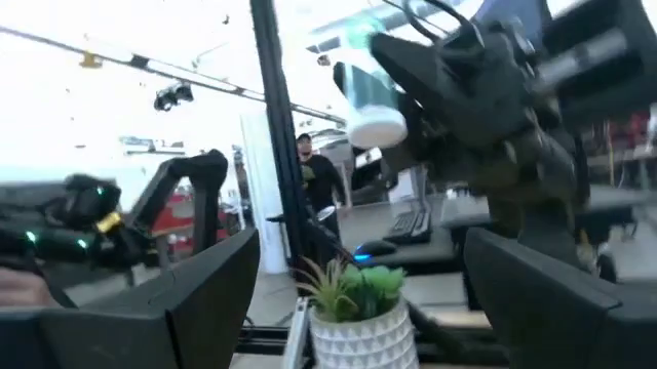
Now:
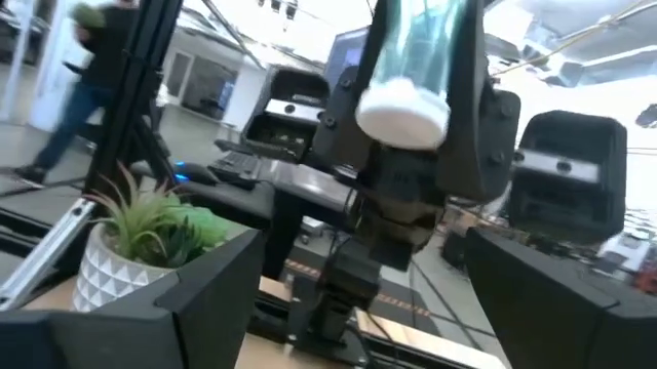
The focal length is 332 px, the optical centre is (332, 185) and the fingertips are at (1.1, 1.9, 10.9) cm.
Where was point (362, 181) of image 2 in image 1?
[438, 176]
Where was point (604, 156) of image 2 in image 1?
[619, 17]
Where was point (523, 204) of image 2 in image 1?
[575, 109]
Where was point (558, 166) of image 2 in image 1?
[577, 61]
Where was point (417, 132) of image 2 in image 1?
[388, 132]
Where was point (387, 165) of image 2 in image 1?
[442, 156]
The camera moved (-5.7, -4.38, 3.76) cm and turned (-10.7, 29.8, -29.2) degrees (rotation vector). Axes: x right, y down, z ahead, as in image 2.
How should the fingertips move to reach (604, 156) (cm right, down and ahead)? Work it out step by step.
Match in image 1: (619, 17)
Lens distortion: small
Without the rotation = (619, 17) rotated by (10.7, -29.8, 29.2) degrees = (456, 89)
Disparity in x = 456 - 604 = -148 px
Pixels from centre = 456 - 332 = 124 px
Depth = (focal length * move right - pixels from centre * move ahead) / disparity = (332 * (-5.7) - 124 * 3.76) / (-148) = (-1892.4 - 466.24) / (-148) = -2358.64 / (-148) = 15.9 cm
Right of the camera ~ 13.2 cm
Down from the camera ~ -1.4 cm
From the fingertips = (right, down, depth) - fingertips = (13.2, -1.4, 15.9) - (1.1, 1.9, 10.9) = (12.1, -3.3, 5.0) cm
If I closed now, would that point be between the fingertips? no
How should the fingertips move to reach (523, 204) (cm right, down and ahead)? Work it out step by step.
Match in image 1: (575, 109)
Lens distortion: small
Without the rotation = (575, 109) rotated by (10.7, -29.8, 29.2) degrees = (396, 134)
Disparity in x = 396 - 523 = -127 px
Pixels from centre = 396 - 332 = 64 px
Depth = (focal length * move right - pixels from centre * move ahead) / disparity = (332 * (-5.7) - 64 * 3.76) / (-127) = (-1892.4 - 240.64) / (-127) = -2133.04 / (-127) = 16.8 cm
Right of the camera = (x - centre x) * depth / focal length = (523 - 332) * 16.8 / 332 = 9.7 cm
Down from the camera = (y - centre y) * depth / focal length = (204 - 185) * 16.8 / 332 = 1.0 cm
From the fingertips = (right, down, depth) - fingertips = (9.7, 1.0, 16.8) - (1.1, 1.9, 10.9) = (8.6, -0.9, 5.9) cm
If I closed now, would that point be between the fingertips? no
